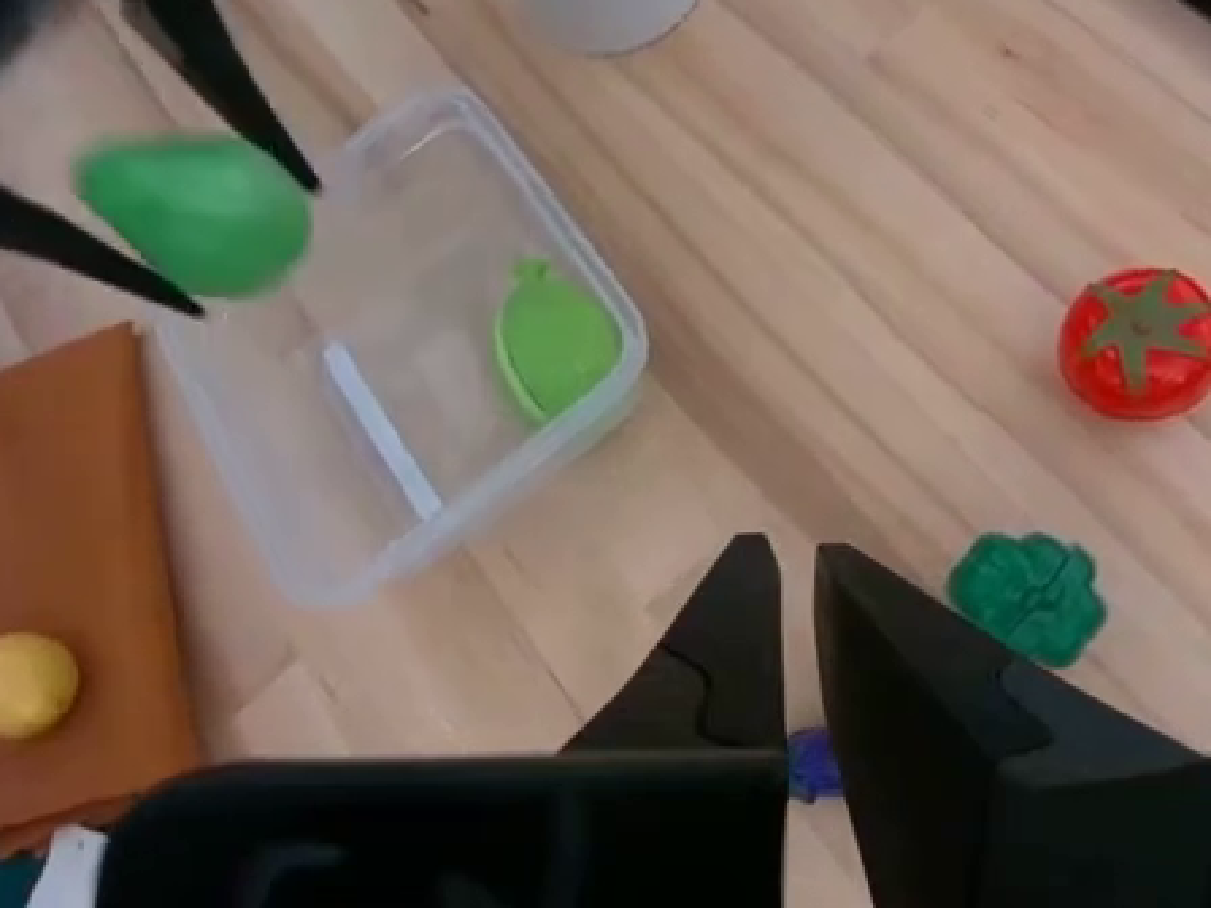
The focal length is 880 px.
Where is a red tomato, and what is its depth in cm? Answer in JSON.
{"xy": [1144, 341], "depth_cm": 29.9}
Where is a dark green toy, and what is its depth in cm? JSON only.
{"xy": [1023, 595], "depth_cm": 28.1}
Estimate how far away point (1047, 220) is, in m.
0.362
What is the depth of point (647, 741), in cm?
6.0
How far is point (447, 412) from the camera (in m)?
0.402
